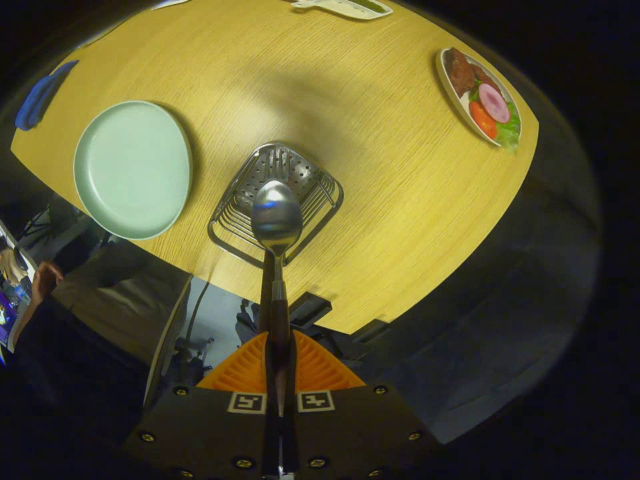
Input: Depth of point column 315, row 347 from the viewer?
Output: 11.2 centimeters
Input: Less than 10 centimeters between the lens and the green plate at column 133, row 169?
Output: No
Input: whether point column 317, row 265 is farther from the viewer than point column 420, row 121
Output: Yes
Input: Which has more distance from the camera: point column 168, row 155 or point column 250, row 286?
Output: Point column 250, row 286
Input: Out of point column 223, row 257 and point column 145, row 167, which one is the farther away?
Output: Point column 223, row 257
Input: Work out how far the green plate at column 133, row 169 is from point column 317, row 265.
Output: 30.8 centimeters
